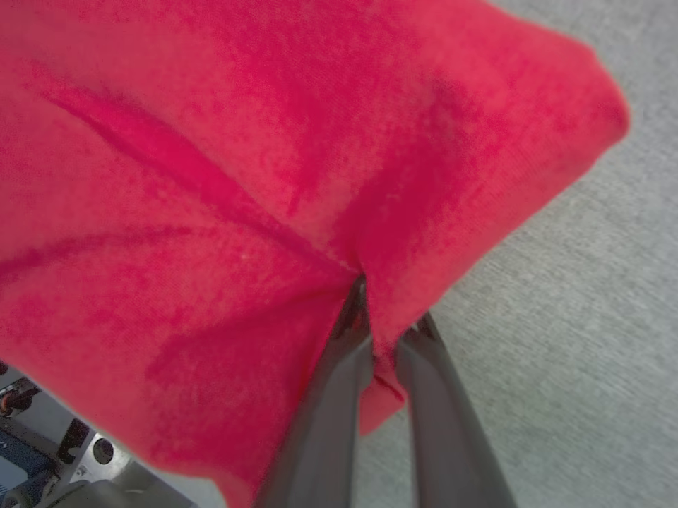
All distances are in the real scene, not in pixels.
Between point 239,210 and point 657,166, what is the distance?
121 millimetres

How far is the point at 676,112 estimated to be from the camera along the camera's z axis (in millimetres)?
85

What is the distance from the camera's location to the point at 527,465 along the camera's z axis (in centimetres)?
10.4

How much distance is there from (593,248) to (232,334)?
0.358 ft

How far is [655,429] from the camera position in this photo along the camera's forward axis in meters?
0.093

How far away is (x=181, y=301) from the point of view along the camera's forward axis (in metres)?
0.108

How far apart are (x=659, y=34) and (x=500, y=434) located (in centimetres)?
12.7

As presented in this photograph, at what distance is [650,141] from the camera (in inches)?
3.44

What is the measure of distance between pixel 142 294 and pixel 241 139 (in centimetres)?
5.6

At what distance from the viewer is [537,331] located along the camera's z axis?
3.88 inches

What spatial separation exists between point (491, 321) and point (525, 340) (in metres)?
0.011

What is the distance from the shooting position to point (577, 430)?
0.099 m

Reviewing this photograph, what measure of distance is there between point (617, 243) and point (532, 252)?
0.078ft

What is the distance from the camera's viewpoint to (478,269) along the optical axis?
0.100 meters

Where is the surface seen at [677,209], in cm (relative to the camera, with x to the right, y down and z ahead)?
(9.6, -1.2, 8.7)

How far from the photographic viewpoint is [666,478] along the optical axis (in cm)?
9.4

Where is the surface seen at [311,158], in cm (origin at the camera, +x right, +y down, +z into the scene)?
(-0.7, -2.7, 9.7)

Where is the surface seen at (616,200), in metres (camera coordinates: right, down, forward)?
(0.079, -0.015, 0.090)
